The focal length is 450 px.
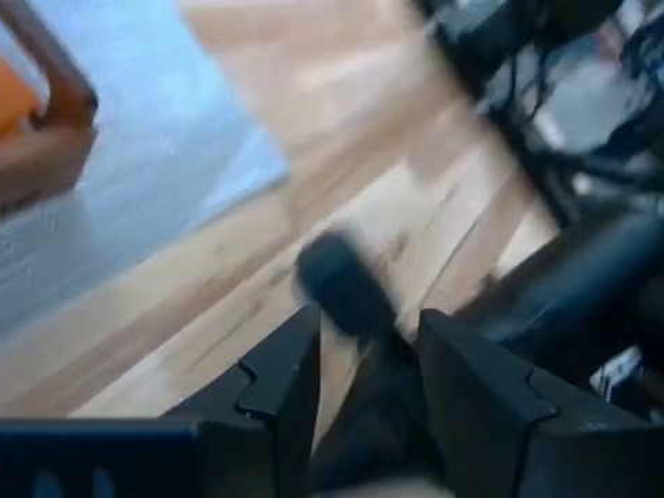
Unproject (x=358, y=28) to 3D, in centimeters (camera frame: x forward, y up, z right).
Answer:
(42.8, 21.1, 2.6)

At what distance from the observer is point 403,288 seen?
33.8 cm

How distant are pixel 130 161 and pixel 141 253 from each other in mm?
52

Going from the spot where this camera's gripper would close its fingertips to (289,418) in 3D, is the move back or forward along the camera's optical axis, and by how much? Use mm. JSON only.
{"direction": "back", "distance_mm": 45}

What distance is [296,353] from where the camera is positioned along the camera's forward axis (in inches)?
3.07

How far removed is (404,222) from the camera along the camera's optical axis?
14.50 inches

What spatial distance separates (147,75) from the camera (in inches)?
10.33

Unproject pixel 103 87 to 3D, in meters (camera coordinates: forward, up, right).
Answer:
(0.242, 0.087, -0.123)

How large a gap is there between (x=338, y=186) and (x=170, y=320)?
0.531 feet

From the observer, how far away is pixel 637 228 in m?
0.176

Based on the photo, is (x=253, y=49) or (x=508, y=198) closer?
(x=253, y=49)

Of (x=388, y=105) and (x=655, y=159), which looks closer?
(x=655, y=159)

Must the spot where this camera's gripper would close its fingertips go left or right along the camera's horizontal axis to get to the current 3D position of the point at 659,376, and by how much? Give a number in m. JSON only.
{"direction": "right", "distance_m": 0.096}

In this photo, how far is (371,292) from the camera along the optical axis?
194 millimetres

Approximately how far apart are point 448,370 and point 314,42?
1.156ft

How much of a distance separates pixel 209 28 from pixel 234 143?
89 mm

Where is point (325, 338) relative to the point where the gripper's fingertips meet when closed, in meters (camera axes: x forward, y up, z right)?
(0.167, -0.035, -0.015)

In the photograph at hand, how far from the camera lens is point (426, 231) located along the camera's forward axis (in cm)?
38.2

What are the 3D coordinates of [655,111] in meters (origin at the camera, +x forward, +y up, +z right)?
(0.192, 0.060, 0.141)

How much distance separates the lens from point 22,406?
0.571 ft

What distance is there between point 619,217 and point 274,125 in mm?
218

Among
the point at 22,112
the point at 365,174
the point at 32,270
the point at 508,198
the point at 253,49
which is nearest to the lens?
the point at 22,112

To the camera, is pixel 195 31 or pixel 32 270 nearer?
pixel 32 270

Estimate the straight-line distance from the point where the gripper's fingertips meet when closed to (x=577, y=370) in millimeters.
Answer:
112

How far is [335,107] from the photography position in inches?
14.30

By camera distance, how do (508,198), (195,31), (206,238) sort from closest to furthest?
(206,238)
(195,31)
(508,198)

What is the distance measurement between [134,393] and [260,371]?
157 mm
